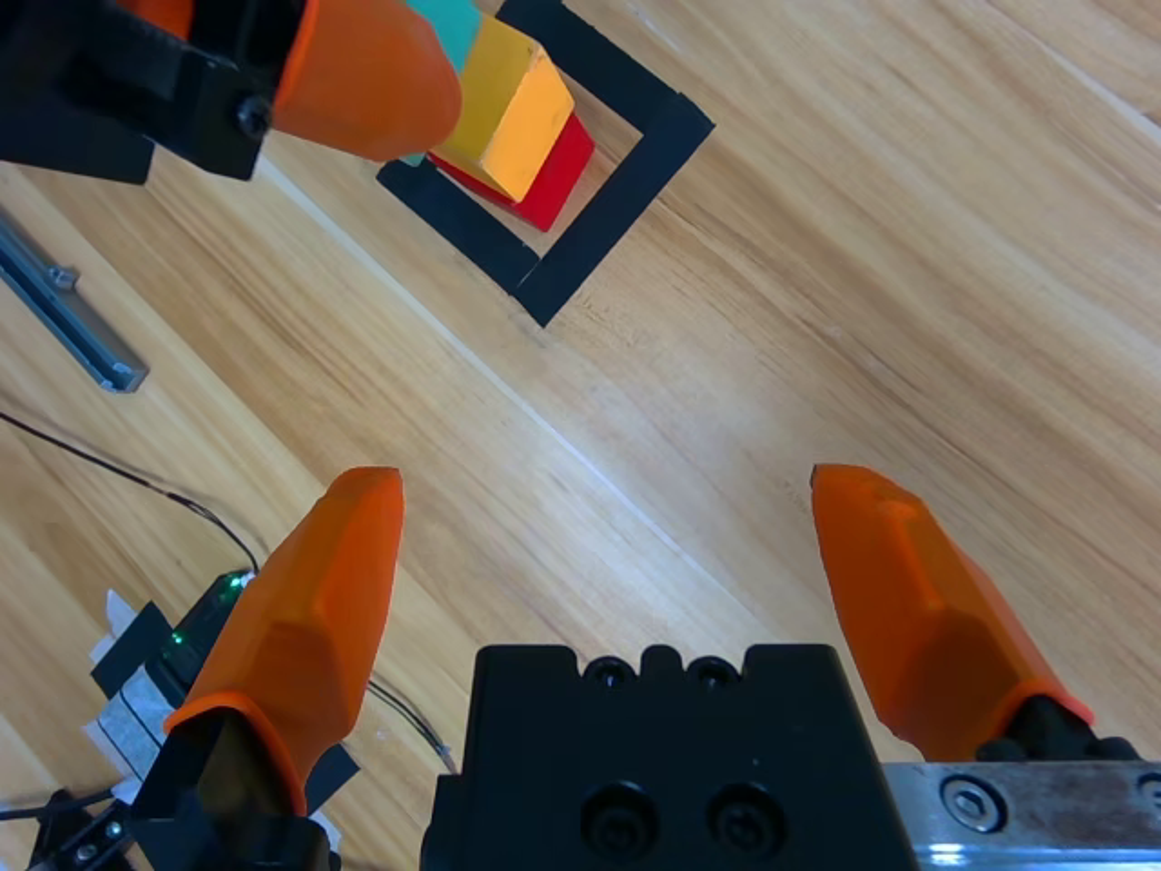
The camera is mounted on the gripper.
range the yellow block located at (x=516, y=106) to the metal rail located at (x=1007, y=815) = 206 mm
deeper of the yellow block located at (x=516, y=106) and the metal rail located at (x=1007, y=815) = the yellow block
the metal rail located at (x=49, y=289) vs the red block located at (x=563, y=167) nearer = the red block
